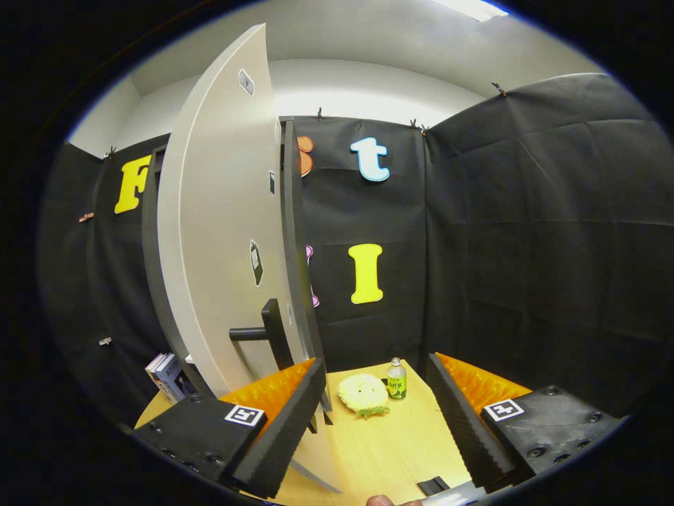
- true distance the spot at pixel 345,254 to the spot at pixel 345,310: 30.1 cm
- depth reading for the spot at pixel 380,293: 106.1 cm
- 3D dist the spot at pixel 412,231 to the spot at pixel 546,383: 99.6 cm
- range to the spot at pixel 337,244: 101.0 cm
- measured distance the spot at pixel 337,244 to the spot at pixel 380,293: 33.5 cm
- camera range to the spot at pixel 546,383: 41.4 cm
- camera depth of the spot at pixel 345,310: 103.2 cm
